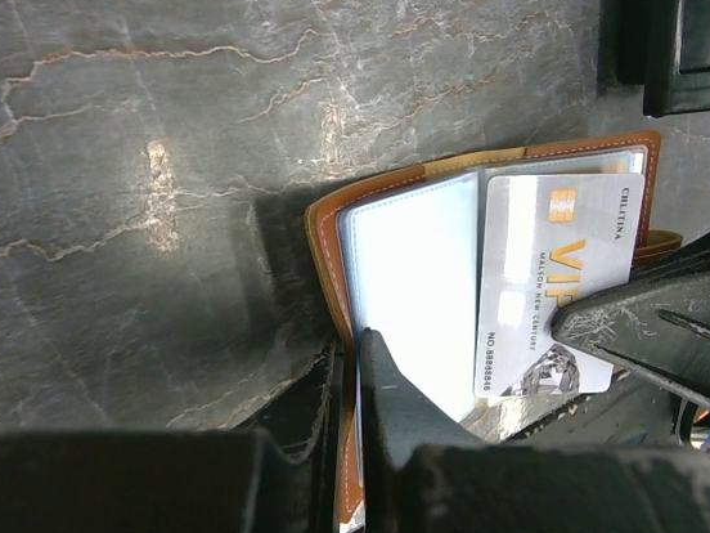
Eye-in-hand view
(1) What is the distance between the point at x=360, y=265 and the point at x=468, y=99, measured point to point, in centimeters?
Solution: Somewhere around 7.2cm.
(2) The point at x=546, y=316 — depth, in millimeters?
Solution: The point at x=546, y=316 sits about 183mm away.
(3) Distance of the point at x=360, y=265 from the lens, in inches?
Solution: That's 5.7in.
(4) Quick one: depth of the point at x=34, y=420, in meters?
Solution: It's 0.108m away.
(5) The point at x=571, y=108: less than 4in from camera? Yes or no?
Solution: no
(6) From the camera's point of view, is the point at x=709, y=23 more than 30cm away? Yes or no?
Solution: no
